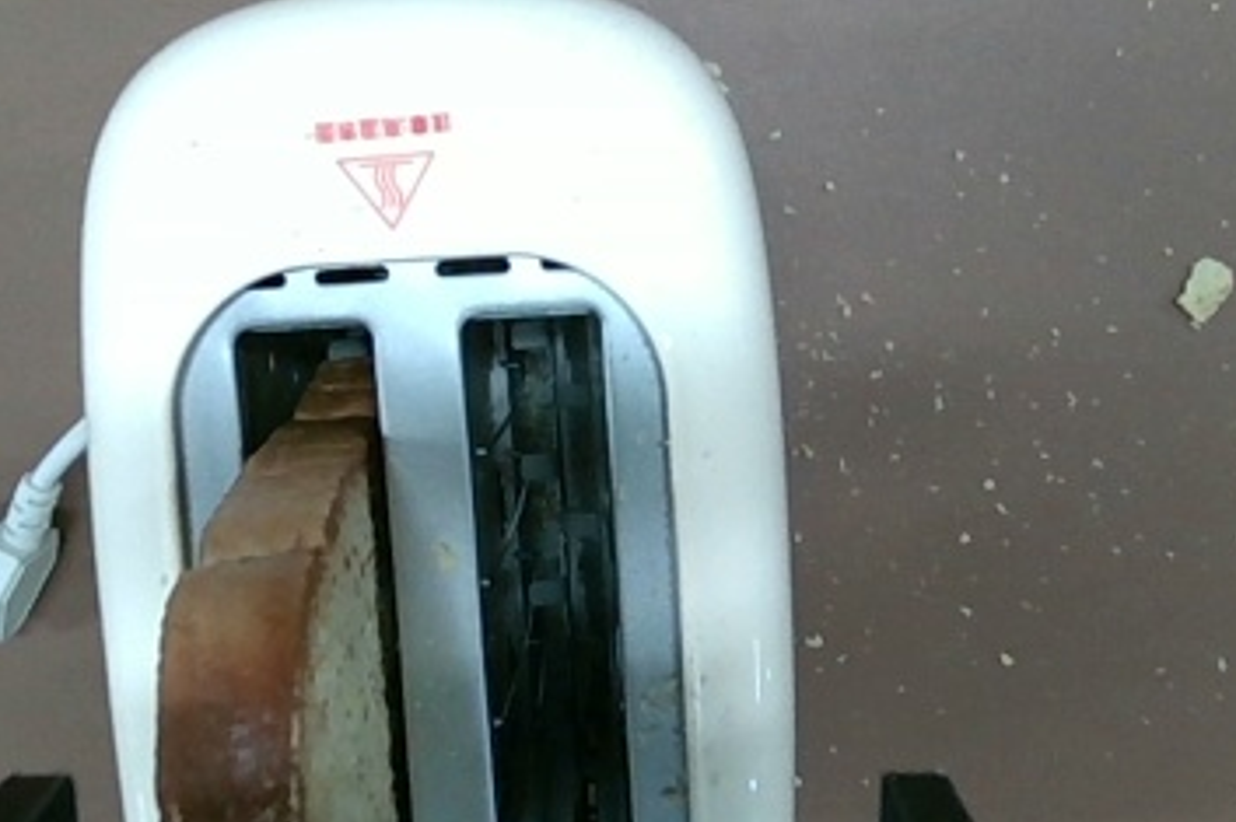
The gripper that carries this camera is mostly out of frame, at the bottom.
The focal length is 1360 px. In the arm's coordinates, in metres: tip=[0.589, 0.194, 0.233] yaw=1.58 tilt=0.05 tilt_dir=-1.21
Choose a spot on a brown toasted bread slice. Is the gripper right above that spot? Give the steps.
Brown toasted bread slice: at (292, 760)
Where the gripper would land: (540, 557)
Offset right in the image ≈ -0.026 m
Offset up in the image ≈ 0.000 m
Image right, in the arm's axes = (cos(yaw), sin(yaw)) = (cos(1.58), sin(1.58)) = (-0.009, 1.000)
Image up, in the arm's axes = (-sin(yaw), cos(yaw)) = (-1.000, -0.009)
Move = offset right × image right + offset up × image up = -0.026 × (-0.009, 1.000) + 0.000 × (-1.000, -0.009) = (0.000, -0.026) m
New position = tip + move = (0.589, 0.194) + (0.000, -0.026) = (0.589, 0.168) m
Length of the move = √(0.000² + (-0.026)²) = 0.026 m
Lined up (within 0.02 m)? 0.026 ≥ 0.02, so no
